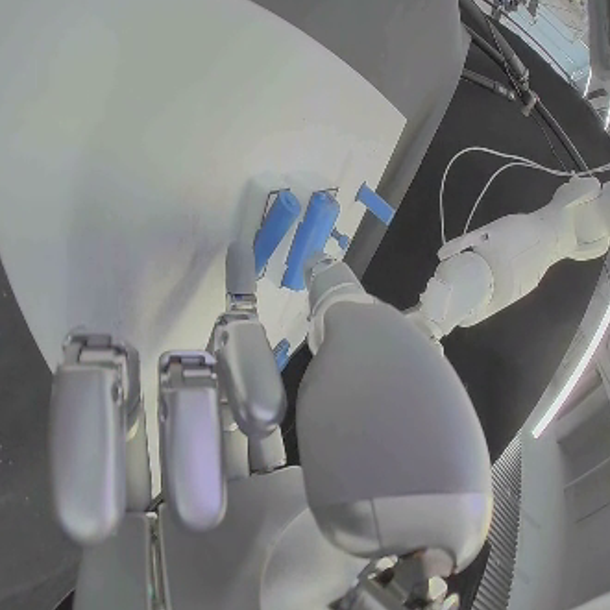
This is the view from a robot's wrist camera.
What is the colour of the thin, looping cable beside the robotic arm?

White.

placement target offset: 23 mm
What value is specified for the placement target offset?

The placement target offset is specified as 23 mm.

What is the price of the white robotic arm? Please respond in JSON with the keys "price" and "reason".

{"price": null, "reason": "The price cannot be determined from the photo."}

Which is at less depth: the spot at pixel (470, 305) or the spot at pixel (213, 78)?

The spot at pixel (213, 78).

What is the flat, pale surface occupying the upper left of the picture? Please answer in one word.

Table

Could you figure out which of the spot at pixel (135, 159) and the blue block at (278, 228) is farther away?

The blue block at (278, 228).

Compute the depth of the spot at pixel (496, 426) in camera coordinates.

80.5 centimetres.

